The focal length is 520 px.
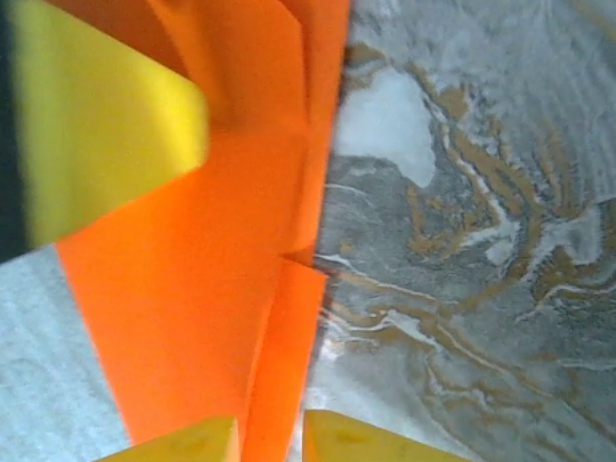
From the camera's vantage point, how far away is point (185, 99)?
0.095 metres

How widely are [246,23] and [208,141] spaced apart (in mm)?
25

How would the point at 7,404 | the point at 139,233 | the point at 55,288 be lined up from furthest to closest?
the point at 7,404 → the point at 55,288 → the point at 139,233

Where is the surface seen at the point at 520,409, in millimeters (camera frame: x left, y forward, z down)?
(-37, 92, 31)

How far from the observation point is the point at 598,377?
8.6 centimetres

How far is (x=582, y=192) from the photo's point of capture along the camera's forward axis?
8.3cm

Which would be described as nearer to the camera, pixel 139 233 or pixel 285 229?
pixel 285 229

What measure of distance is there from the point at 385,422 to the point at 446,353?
0.067 ft

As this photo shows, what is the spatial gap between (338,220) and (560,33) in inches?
1.87

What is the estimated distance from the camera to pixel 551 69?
0.082m

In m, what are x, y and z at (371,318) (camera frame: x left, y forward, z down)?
(-0.012, 0.103, 0.017)

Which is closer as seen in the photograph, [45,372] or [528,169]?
[528,169]

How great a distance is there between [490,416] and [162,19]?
10.4 centimetres

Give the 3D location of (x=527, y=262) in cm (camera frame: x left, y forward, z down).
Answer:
(-3.6, 8.8, 0.5)

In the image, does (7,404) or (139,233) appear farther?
(7,404)

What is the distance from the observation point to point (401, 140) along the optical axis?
0.095 m

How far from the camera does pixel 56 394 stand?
0.158 metres

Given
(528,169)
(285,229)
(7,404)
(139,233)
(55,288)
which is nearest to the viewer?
(528,169)

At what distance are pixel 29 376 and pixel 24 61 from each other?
0.431ft

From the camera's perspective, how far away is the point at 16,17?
6.7 cm

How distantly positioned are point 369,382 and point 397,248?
28 millimetres

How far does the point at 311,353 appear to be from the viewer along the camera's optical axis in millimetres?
110

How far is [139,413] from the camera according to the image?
0.140m
